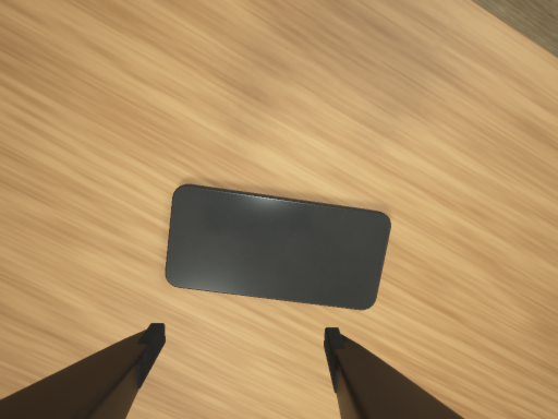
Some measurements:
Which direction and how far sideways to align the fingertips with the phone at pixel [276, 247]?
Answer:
1.3 centimeters to the right
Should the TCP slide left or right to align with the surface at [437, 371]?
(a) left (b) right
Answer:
b
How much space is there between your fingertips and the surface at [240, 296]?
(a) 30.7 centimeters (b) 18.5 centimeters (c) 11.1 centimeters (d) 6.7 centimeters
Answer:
c
